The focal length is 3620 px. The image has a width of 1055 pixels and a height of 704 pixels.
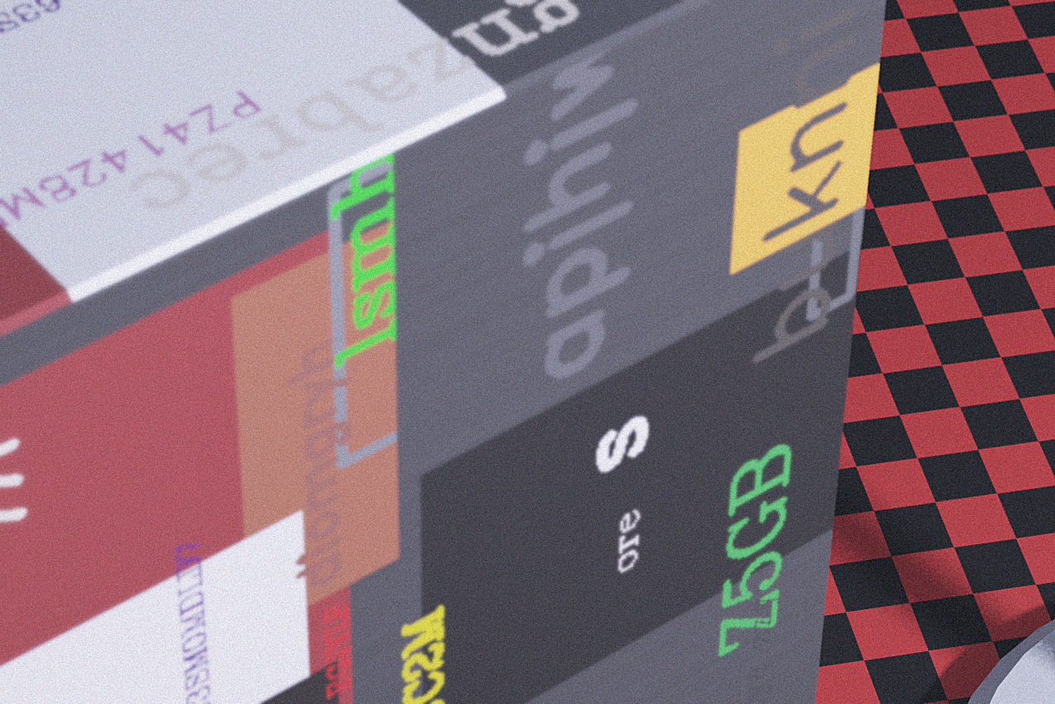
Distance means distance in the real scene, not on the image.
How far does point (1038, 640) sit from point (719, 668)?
30.9 centimetres

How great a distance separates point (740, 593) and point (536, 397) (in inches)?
2.28

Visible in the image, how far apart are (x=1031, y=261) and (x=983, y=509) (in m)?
0.083

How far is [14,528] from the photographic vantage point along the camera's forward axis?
0.334 m

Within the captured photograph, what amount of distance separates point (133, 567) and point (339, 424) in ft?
0.082

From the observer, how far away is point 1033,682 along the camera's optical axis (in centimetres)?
71.7

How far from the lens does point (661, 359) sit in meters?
0.385

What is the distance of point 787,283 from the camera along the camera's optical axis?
39.2cm

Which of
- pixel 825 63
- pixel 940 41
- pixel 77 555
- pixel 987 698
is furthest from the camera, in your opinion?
pixel 940 41

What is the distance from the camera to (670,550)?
0.407 metres

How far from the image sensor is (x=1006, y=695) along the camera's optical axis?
0.714 meters

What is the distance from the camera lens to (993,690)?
2.349ft

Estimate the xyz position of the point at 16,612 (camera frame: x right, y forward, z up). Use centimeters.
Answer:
(-4.8, 34.1, -2.5)

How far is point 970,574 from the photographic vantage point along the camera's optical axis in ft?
2.505

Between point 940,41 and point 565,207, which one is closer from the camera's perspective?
point 565,207

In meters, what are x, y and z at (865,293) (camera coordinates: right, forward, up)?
(0.077, 0.828, 0.013)

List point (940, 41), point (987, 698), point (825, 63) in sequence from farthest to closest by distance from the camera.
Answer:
point (940, 41) → point (987, 698) → point (825, 63)

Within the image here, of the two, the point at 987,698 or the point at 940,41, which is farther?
the point at 940,41

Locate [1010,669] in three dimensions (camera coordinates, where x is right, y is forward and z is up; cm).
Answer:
(9.6, 72.0, -6.3)

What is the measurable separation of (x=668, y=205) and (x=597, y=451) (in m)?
0.031

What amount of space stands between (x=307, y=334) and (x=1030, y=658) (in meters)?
0.400

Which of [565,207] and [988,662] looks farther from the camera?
[988,662]

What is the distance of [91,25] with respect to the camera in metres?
0.350
